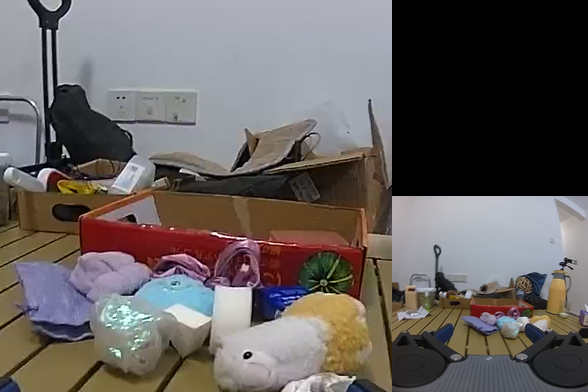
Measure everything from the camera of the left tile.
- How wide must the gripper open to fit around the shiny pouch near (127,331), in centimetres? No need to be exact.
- Looks like 5 centimetres.
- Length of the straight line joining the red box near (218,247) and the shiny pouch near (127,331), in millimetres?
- 187 millimetres or so.
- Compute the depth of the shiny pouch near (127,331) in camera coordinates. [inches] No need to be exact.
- It's about 15 inches away.
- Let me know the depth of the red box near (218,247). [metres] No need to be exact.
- That's 0.54 metres.
